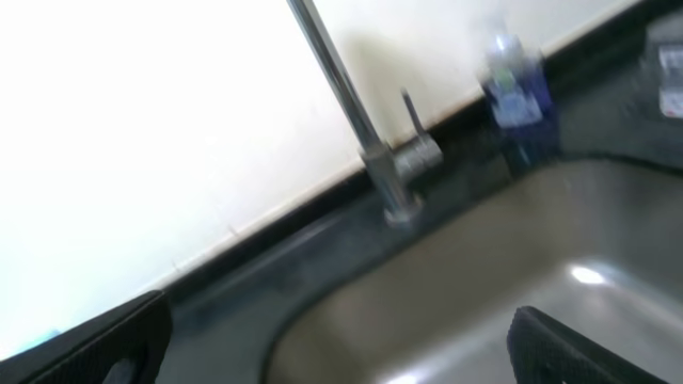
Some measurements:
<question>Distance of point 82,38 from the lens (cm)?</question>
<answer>39.2 centimeters.</answer>
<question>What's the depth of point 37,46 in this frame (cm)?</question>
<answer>38.6 centimeters.</answer>
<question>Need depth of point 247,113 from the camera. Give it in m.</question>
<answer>0.466 meters.</answer>
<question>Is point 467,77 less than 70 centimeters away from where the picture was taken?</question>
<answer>Yes.</answer>
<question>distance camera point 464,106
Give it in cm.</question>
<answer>52.0 centimeters.</answer>
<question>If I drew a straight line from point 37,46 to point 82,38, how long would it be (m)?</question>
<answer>0.047 meters.</answer>
